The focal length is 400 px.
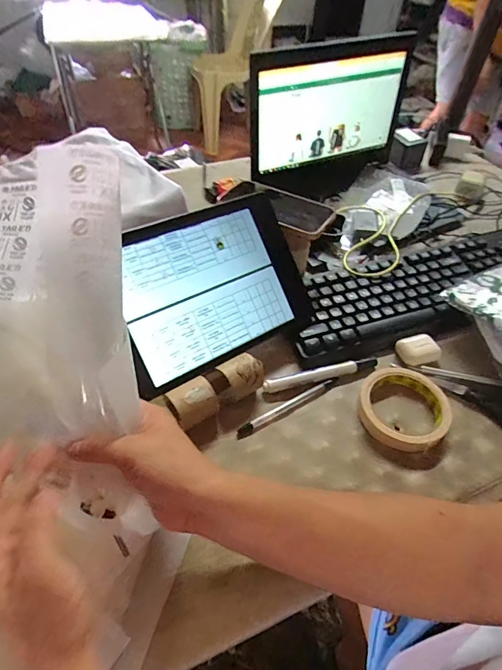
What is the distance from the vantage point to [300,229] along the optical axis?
484mm

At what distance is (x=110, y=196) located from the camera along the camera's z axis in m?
0.33

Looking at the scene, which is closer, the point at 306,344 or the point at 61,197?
the point at 61,197

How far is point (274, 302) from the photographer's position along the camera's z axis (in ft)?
1.56

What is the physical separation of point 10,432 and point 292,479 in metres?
0.25

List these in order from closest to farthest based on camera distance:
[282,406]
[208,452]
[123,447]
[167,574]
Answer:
[123,447], [167,574], [208,452], [282,406]

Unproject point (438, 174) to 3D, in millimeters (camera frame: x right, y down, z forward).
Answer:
(372, -317, 782)

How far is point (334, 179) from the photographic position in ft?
2.60

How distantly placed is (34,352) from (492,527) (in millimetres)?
377

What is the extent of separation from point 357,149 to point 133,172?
452mm

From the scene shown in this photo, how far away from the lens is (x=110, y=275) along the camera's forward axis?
326 millimetres

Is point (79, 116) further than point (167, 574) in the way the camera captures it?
Yes

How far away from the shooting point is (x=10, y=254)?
0.36 meters

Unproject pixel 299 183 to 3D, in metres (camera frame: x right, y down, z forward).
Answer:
(0.092, -0.288, 0.754)

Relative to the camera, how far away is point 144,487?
11.15 inches

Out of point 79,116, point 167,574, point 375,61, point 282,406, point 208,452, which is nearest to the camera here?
point 167,574

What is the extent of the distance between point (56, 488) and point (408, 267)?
511 mm

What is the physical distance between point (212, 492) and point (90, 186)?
256mm

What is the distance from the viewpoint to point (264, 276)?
47.2 centimetres

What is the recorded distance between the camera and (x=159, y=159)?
111.1 centimetres

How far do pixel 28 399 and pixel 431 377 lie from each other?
1.404 ft

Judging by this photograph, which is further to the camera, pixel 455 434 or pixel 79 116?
pixel 79 116

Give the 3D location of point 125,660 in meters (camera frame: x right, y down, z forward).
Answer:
(-0.089, 0.231, 0.281)
